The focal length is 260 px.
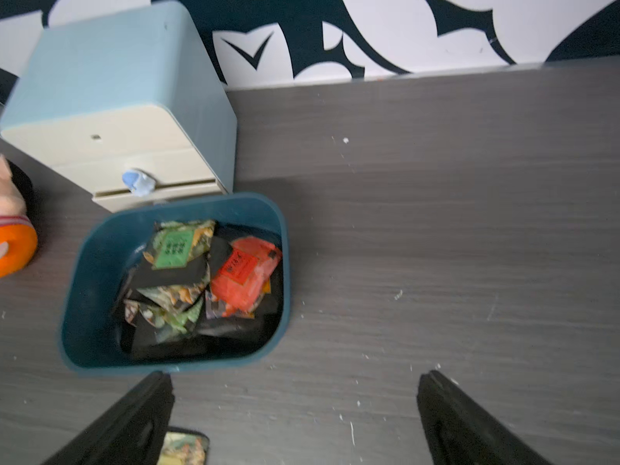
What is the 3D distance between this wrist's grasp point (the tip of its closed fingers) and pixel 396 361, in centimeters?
20.7

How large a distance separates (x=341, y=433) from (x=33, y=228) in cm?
47.3

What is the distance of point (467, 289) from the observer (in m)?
0.283

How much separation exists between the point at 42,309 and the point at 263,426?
1.111 feet

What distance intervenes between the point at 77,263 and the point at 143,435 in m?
0.283

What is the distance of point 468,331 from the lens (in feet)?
0.881

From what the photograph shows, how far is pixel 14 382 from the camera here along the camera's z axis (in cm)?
31.2

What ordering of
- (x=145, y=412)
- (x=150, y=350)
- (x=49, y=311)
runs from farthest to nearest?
(x=49, y=311) > (x=150, y=350) > (x=145, y=412)

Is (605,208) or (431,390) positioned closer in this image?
(431,390)

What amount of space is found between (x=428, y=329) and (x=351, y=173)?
19.9cm

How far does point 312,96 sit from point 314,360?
36.3cm

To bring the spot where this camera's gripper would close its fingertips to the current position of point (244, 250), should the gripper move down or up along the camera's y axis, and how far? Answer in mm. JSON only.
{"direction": "up", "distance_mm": 32}

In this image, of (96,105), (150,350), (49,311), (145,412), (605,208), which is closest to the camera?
(145,412)

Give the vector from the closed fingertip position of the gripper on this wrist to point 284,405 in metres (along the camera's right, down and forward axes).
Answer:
(-0.025, 0.115, 0.171)

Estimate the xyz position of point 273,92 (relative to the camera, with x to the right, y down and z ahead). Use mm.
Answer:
(-62, -219, 438)

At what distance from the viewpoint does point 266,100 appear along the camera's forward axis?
1.421 feet

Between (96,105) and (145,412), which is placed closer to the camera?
(145,412)

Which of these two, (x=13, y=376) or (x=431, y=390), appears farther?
(x=13, y=376)

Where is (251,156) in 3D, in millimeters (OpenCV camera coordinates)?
(-89, -107, 391)

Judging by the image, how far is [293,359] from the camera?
0.918 feet

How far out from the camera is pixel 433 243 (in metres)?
0.306

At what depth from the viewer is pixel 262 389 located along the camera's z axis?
0.897 ft

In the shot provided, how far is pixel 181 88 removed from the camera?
24.7 centimetres

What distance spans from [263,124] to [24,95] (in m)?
0.266

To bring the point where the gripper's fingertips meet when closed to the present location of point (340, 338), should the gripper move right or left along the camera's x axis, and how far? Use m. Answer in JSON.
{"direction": "right", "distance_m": 0.035}

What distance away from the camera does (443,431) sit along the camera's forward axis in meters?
0.083

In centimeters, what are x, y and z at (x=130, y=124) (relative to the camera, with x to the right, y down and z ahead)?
(-16.5, -9.2, 23.4)
